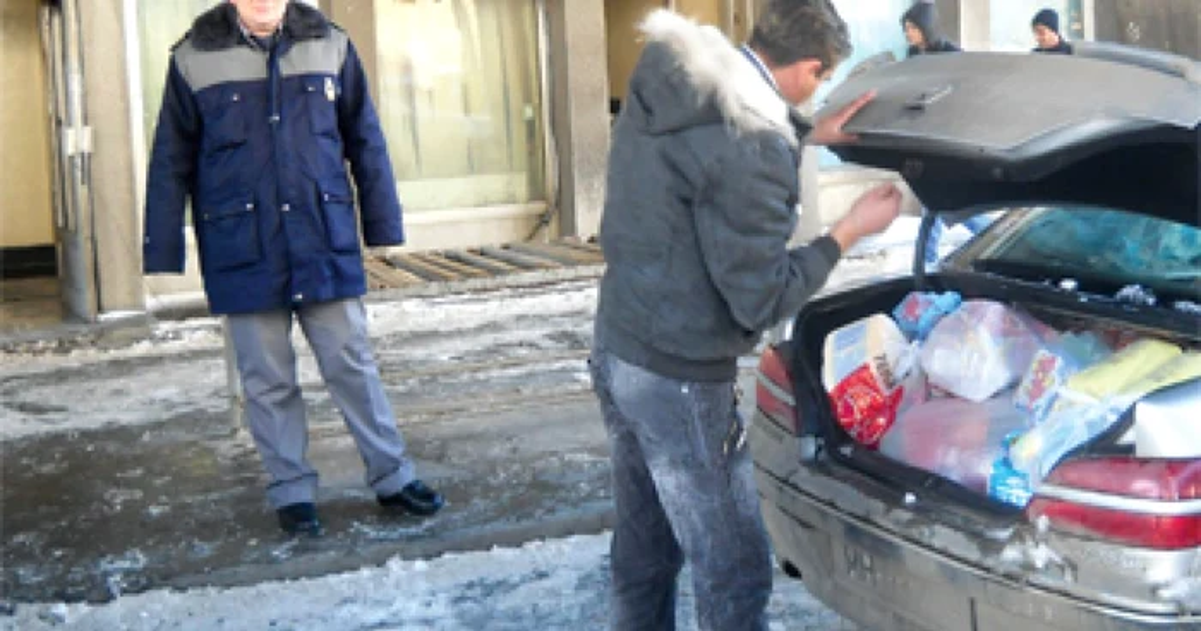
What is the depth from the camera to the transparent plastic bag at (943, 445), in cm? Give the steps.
Edge pixels: (890, 428), (1024, 427)
Real size across the line of sight ≈ 33.6 cm
Size in the image = √((1024 − 890)² + (428 − 427)²) = 134 px
Focal length ≈ 1510 px
Depth = focal length × real size / size in the image = 1510 × 33.6 / 134 = 378.6 cm
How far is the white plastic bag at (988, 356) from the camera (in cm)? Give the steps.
Edge pixels: (1005, 305), (953, 394)
Real size across the line of sight ≈ 27.0 cm
Size in the image = √((1005 − 953)² + (394 − 305)²) = 103 px
Depth = focal length × real size / size in the image = 1510 × 27.0 / 103 = 395.8 cm
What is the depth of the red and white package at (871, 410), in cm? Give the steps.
Edge pixels: (902, 384), (859, 443)
Real size across the line of sight ≈ 18.9 cm
Size in the image = √((902 − 859)² + (443 − 384)²) = 73 px
Depth = focal length × real size / size in the image = 1510 × 18.9 / 73 = 390.9 cm
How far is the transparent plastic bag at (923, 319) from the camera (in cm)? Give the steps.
Edge pixels: (906, 337), (956, 292)
Real size across the line of sight ≈ 18.8 cm
Size in the image = √((956 − 906)² + (337 − 292)²) = 67 px
Depth = focal length × real size / size in the image = 1510 × 18.8 / 67 = 423.7 cm
